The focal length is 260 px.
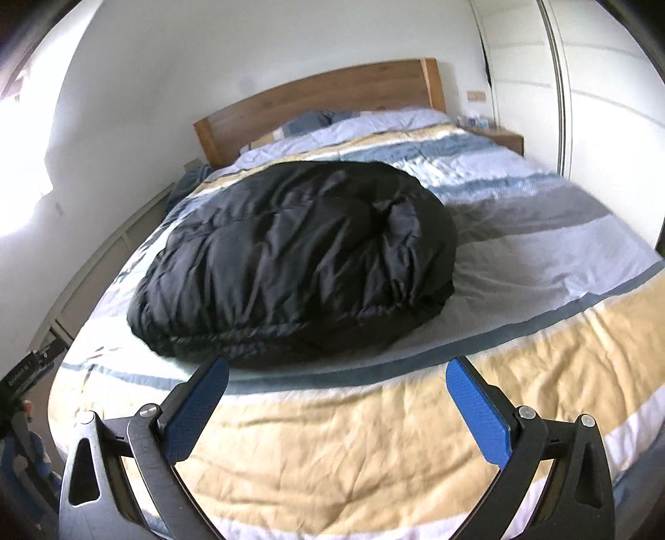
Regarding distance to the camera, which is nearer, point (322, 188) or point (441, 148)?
point (322, 188)

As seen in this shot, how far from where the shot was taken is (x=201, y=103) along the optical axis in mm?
1377

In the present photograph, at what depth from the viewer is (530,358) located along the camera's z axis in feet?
0.742

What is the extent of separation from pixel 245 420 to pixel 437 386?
0.232 meters

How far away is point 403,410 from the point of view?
0.241m

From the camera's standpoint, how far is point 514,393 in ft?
0.678

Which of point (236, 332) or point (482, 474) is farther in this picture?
point (236, 332)

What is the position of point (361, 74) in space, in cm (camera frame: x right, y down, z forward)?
(16.6, -144.6, 131.7)

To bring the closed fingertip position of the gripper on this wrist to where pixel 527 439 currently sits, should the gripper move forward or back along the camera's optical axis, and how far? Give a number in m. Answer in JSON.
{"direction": "back", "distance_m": 0.080}

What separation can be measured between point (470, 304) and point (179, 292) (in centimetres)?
38.6

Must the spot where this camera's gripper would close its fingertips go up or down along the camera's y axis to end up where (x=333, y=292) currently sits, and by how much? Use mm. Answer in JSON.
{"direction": "up", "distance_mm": 28}

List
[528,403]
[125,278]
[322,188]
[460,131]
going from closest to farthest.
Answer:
[528,403], [322,188], [125,278], [460,131]

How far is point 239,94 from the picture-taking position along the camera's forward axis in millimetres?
1385

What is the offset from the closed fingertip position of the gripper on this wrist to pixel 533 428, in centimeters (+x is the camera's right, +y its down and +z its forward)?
(6.0, 0.9, -7.7)

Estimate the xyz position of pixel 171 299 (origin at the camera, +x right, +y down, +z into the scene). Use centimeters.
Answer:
(-22.6, 2.1, 29.6)

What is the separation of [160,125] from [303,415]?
2.325 m

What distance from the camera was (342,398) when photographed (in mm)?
268

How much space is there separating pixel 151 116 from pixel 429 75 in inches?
85.82

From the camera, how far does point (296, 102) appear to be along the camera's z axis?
1442 millimetres

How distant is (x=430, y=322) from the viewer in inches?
11.91

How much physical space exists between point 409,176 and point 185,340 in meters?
0.435

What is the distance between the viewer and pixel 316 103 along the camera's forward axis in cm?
145.2

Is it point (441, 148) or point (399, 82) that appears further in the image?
point (399, 82)

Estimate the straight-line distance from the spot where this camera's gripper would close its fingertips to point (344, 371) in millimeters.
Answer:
177

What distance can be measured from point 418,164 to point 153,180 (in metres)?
1.957

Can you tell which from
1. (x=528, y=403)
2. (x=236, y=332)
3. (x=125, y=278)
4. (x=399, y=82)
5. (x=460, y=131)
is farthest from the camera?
(x=399, y=82)

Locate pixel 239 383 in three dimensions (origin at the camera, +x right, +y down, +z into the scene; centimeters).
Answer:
(-13.4, 13.6, 31.1)
